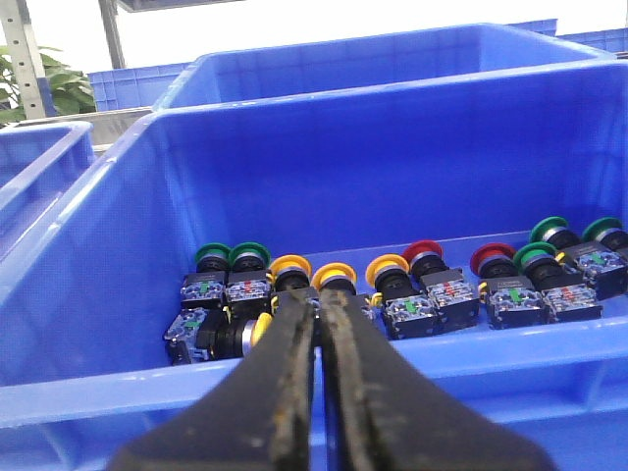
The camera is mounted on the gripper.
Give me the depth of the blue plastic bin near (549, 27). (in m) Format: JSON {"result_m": 1.44}
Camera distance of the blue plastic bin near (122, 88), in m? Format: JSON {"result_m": 1.44}
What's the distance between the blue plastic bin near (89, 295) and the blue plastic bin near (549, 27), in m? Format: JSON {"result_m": 1.55}
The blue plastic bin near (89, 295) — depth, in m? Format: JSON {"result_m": 0.26}
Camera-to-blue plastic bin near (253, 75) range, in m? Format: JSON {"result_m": 0.73}
